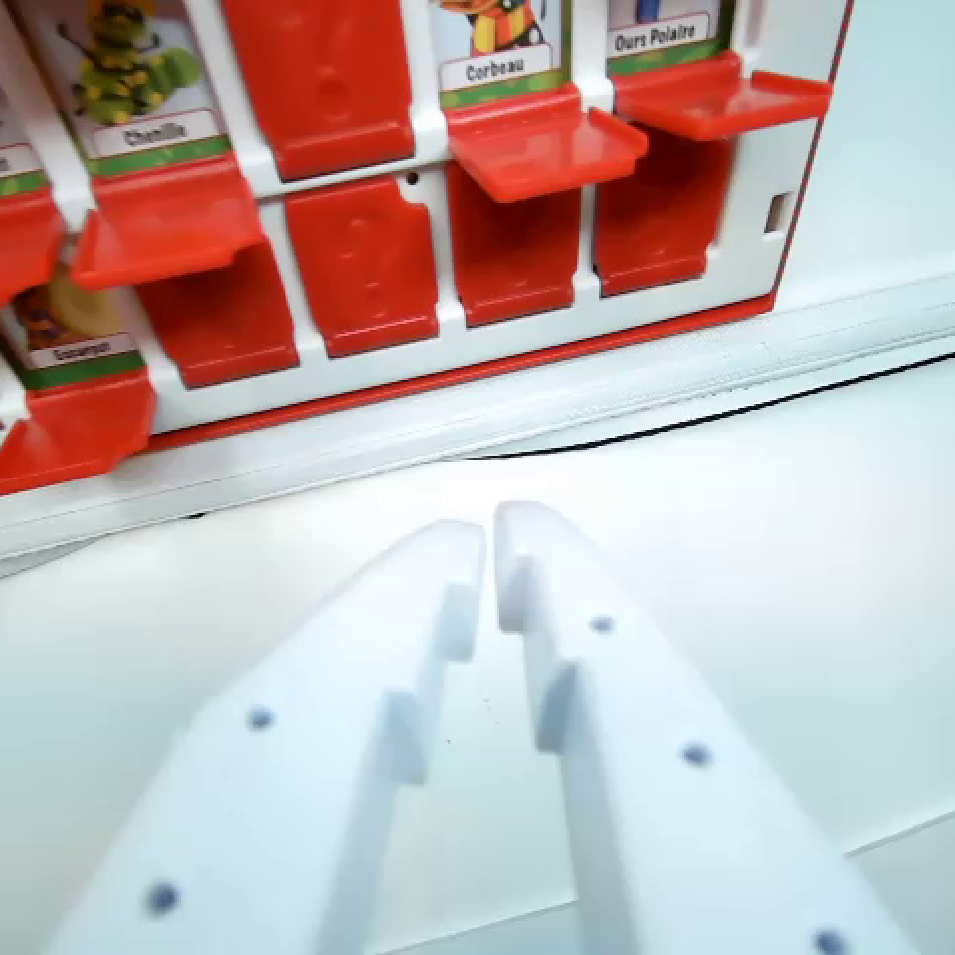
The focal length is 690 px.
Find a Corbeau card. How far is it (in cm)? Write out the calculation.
Pixel: (500, 56)
Opposite edges: (436, 53), (568, 53)
Span in pixels = 568 − 436 = 132 px
Physical span ≈ 2.5 cm
Distance from the camera = focal length × physical span / span in pixels = 690 × 2.5 / 132 = 13.1 cm
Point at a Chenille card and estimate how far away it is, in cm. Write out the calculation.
Pixel: (134, 76)
Opposite edges: (54, 98), (198, 51)
Span in pixels = √((198 − 54)² + (98 − 51)²) = 151 px
Physical span ≈ 2.5 cm
Distance from the camera = focal length × physical span / span in pixels = 690 × 2.5 / 151 = 11.4 cm
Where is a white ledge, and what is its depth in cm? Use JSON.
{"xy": [890, 319], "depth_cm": 18.5}
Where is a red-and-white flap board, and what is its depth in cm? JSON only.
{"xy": [432, 379], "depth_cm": 16.7}
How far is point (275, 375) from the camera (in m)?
0.155
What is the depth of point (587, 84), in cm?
12.8
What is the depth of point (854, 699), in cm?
19.3
